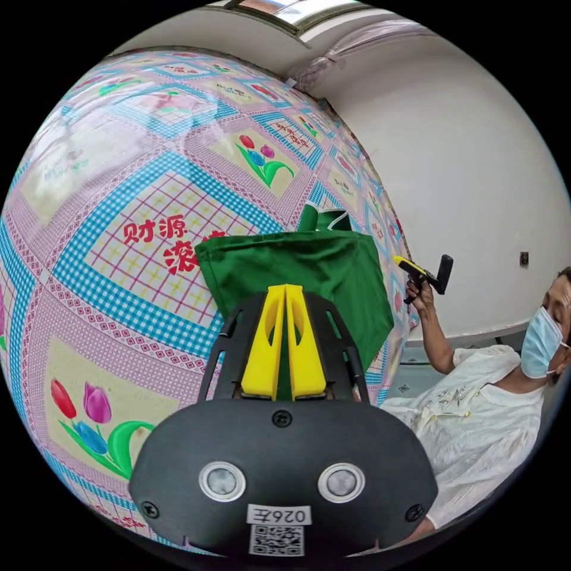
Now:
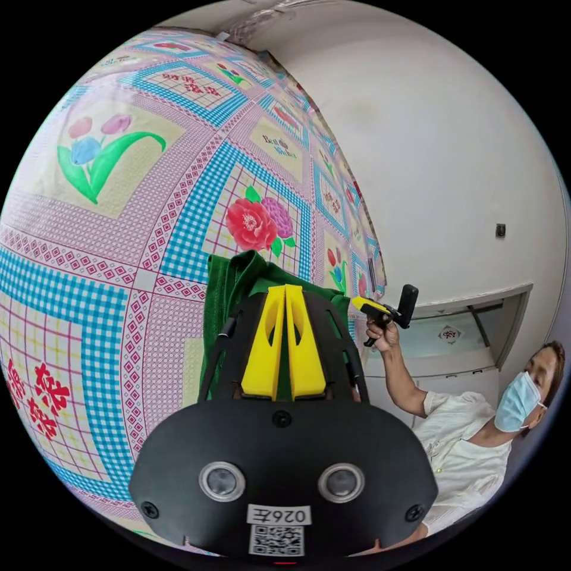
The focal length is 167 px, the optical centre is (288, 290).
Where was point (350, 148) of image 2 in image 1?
[393, 191]
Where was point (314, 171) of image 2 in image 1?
[365, 206]
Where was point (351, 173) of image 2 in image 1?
[394, 212]
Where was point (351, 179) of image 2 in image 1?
[394, 217]
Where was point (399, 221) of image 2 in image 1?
[434, 254]
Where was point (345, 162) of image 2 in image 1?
[390, 202]
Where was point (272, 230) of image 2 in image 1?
hidden
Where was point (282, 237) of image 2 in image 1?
hidden
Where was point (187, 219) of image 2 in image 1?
hidden
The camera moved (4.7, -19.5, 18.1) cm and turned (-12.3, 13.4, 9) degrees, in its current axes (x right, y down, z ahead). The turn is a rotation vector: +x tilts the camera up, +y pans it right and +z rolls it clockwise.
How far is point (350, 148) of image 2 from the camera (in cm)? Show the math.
Match in image 1: (393, 191)
Lens distortion: too large to triangulate
Depth by eye ≈ 88.5 cm
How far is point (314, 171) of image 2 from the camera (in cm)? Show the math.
Match in image 1: (365, 206)
Lens distortion: too large to triangulate
Depth by eye ≈ 54.8 cm
